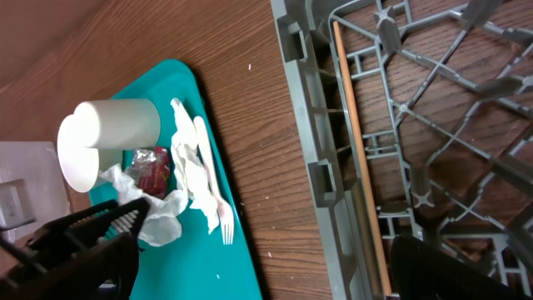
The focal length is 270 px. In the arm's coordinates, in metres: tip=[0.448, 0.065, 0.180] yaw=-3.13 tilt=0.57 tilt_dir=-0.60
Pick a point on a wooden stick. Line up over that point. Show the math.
Wooden stick: pixel (345, 71)
Going straight down, the gripper lands at: (334, 185)
Gap right in the picture: about -0.010 m, after correcting for the viewing angle (in raw pixels, the point is right of the landing spot)
Gap up in the picture: about 0.087 m
Picture right, in the arm's axes = (cos(yaw), sin(yaw)) = (cos(-3.13), sin(-3.13)) = (-1.000, -0.012)
Picture up, in the arm's axes = (-sin(yaw), cos(yaw)) = (0.012, -1.000)
Move = gap right * picture right + gap up * picture up = -0.010 * (-1.000, -0.012) + 0.087 * (0.012, -1.000) = (0.011, -0.087) m
New position = tip + move = (0.448, 0.065) + (0.011, -0.087) = (0.459, -0.022) m
Length of the move = sqrt(0.011^2 + (-0.087)^2) = 0.088 m
Lined up before the move (within 0.02 m)? 0.088 >= 0.02, so no
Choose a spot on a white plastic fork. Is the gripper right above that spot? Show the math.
White plastic fork: pixel (225, 211)
Going straight down, the gripper lands at: (334, 185)
Gap right in the picture: about -0.145 m
Gap up in the picture: about -0.065 m
Picture right, in the arm's axes = (cos(yaw), sin(yaw)) = (cos(-3.13), sin(-3.13)) = (-1.000, -0.012)
Picture up, in the arm's axes = (-sin(yaw), cos(yaw)) = (0.012, -1.000)
Move = gap right * picture right + gap up * picture up = -0.145 * (-1.000, -0.012) + (-0.065) * (0.012, -1.000) = (0.144, 0.067) m
New position = tip + move = (0.448, 0.065) + (0.144, 0.067) = (0.592, 0.132) m
Length of the move = sqrt(0.144^2 + 0.067^2) = 0.159 m
Lined up (within 0.02 m)? 0.159 >= 0.02, so no
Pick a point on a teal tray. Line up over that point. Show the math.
Teal tray: pixel (195, 269)
Going straight down, the gripper lands at: (334, 185)
Gap right in the picture: about -0.206 m
Gap up in the picture: about -0.163 m
Picture right, in the arm's axes = (cos(yaw), sin(yaw)) = (cos(-3.13), sin(-3.13)) = (-1.000, -0.012)
Picture up, in the arm's axes = (-sin(yaw), cos(yaw)) = (0.012, -1.000)
Move = gap right * picture right + gap up * picture up = -0.206 * (-1.000, -0.012) + (-0.163) * (0.012, -1.000) = (0.204, 0.165) m
New position = tip + move = (0.448, 0.065) + (0.204, 0.165) = (0.652, 0.230) m
Length of the move = sqrt(0.204^2 + 0.165^2) = 0.262 m
Lined up before the move (within 0.02 m)? 0.262 >= 0.02, so no
